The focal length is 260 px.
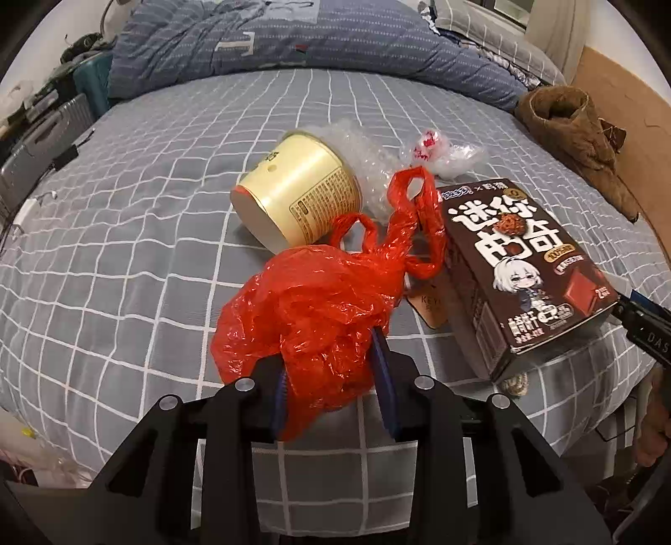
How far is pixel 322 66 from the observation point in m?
0.595

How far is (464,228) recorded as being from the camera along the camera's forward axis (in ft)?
0.493

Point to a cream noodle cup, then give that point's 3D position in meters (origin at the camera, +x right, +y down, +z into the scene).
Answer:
[293, 188], at (-0.024, -0.052, 0.148)

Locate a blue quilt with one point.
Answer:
(293,37)

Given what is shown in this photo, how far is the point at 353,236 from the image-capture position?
21.0cm

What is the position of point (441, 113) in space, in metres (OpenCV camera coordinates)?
(0.243, -0.364, 0.459)

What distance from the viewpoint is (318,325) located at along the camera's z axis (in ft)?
0.311

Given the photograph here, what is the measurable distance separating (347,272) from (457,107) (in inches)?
27.41

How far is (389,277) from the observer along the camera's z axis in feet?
0.450

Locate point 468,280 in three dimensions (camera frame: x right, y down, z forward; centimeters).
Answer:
(7.9, 0.3, 13.7)

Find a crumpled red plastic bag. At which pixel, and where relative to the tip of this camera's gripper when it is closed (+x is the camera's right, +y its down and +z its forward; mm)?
(310, 310), offset (-8, -22, -33)

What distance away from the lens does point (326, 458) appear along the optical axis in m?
0.120

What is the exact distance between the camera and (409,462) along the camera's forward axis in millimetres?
120

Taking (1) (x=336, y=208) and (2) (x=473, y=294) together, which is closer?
(2) (x=473, y=294)

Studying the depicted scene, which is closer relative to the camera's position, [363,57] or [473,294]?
[473,294]

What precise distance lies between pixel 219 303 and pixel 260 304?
8.3 centimetres

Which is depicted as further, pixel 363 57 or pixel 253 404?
pixel 363 57

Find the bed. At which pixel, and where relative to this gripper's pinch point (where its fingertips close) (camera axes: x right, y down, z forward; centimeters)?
(167,167), offset (-20.9, -17.2, 12.6)

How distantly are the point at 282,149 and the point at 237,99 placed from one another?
16.73 inches

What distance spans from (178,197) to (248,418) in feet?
0.812

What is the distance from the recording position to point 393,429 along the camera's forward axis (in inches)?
2.49

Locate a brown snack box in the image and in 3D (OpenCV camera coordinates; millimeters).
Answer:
(520, 268), at (105, -4, 116)
